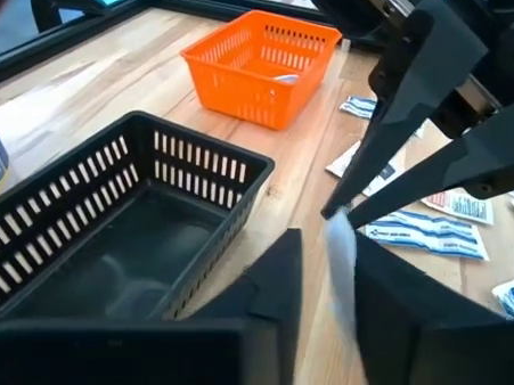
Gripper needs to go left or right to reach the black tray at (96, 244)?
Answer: Left
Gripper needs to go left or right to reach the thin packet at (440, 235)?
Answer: Right
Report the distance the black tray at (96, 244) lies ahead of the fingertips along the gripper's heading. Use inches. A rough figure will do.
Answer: 5 inches
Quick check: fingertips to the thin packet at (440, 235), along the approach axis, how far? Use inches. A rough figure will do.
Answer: 6 inches
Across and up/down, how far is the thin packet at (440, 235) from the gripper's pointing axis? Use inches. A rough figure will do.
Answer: Right 4 inches, then down 3 inches
